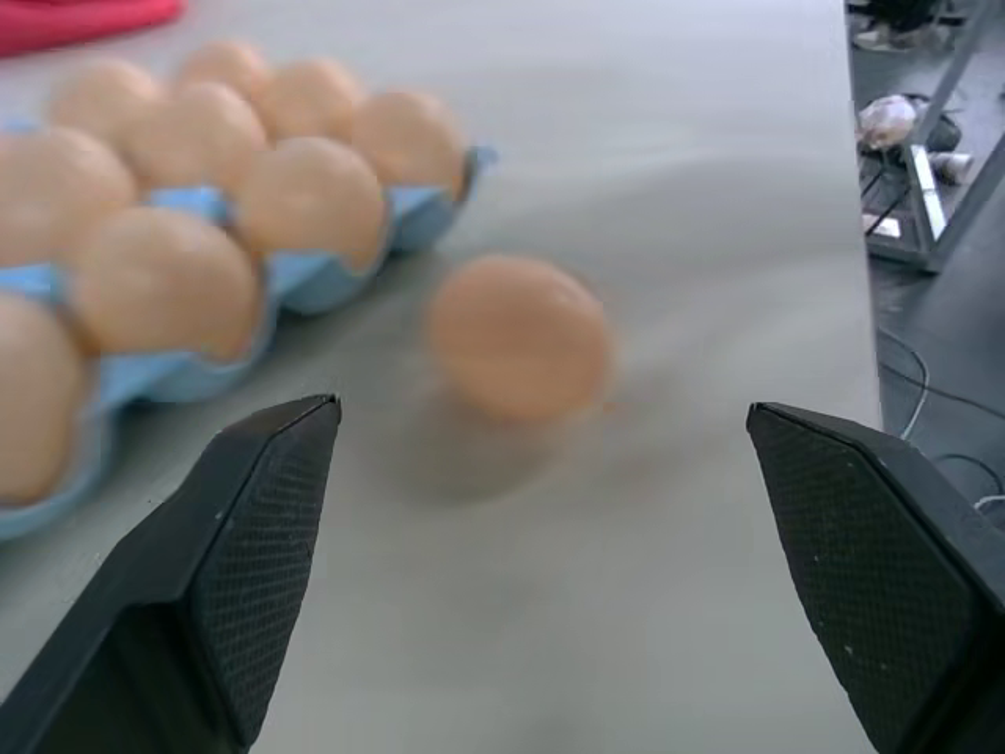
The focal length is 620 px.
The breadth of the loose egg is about 1.7 inches.
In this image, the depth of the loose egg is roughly 5.4 inches.
